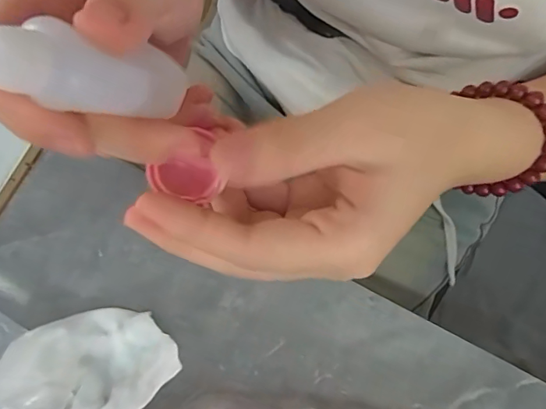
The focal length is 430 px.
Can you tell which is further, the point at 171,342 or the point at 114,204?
the point at 114,204

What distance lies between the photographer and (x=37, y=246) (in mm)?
195

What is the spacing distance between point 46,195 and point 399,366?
0.591 ft

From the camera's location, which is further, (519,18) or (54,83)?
(519,18)

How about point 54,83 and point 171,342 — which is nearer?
point 54,83

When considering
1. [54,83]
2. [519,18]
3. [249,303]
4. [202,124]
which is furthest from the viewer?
[519,18]

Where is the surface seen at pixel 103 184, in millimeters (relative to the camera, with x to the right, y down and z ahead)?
(-81, -9, 203)

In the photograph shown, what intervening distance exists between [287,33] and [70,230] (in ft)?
0.695

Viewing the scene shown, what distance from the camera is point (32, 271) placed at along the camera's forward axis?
193 millimetres

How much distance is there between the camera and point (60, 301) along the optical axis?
190mm

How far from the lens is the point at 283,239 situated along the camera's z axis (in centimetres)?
14.5

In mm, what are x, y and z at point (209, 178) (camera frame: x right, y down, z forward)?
(-24, -9, 163)

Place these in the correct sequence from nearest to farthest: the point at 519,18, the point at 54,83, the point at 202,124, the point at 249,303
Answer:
the point at 54,83, the point at 202,124, the point at 249,303, the point at 519,18

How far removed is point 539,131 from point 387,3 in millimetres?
113

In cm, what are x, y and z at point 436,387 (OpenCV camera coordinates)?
(7.0, 7.9, 17.9)

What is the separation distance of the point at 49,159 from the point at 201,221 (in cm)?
11.0

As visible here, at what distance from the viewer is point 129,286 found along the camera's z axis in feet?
0.633

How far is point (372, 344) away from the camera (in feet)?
0.601

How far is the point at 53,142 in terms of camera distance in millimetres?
129

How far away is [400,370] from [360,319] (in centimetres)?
2.8

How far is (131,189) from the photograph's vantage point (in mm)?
203

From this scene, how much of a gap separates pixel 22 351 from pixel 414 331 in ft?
0.539

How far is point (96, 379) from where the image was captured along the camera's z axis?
0.171 meters
